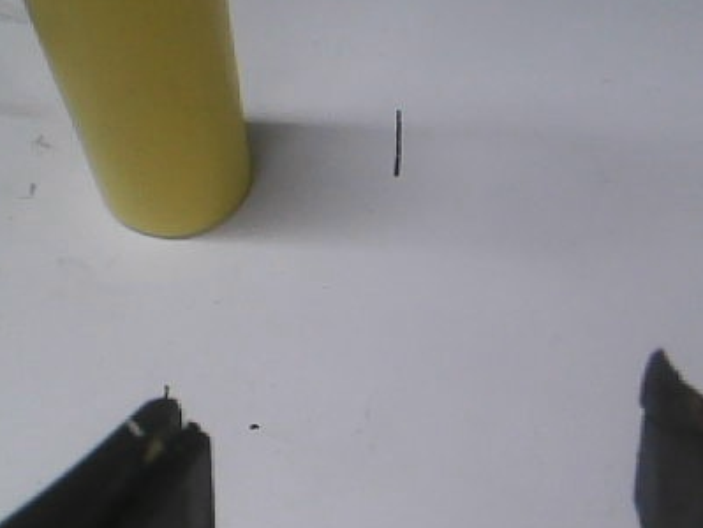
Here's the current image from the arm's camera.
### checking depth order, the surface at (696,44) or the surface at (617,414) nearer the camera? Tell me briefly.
Pretty sure it's the surface at (617,414).

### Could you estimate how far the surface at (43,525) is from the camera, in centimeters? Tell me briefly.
Maybe 8 cm.

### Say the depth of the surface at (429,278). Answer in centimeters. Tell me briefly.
It's roughly 36 cm from the lens.

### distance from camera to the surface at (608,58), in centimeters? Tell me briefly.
The depth is 42 cm.

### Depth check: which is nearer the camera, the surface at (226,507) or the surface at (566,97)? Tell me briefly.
The nearer one is the surface at (226,507).

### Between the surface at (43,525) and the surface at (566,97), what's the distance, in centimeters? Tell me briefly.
~37 cm

